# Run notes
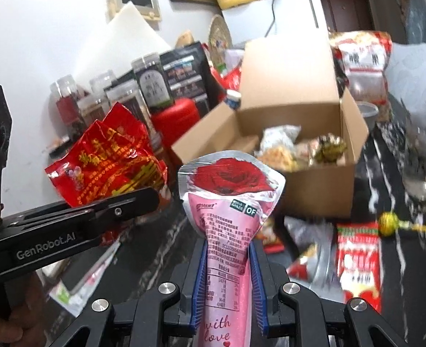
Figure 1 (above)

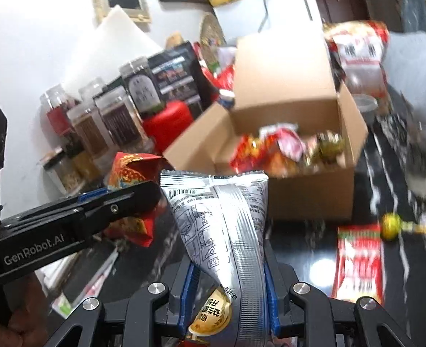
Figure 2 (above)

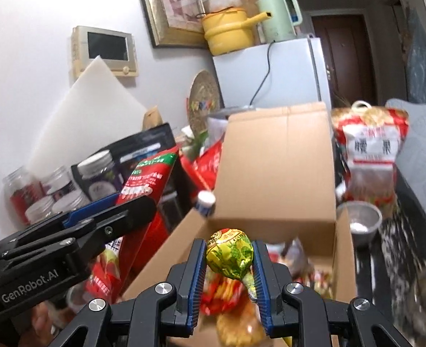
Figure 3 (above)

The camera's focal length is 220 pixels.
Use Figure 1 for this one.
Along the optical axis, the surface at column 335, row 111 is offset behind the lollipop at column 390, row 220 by 7.5 inches.
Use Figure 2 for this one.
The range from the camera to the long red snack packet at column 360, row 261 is 7.4 inches.
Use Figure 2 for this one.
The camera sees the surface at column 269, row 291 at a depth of 3.0 inches.
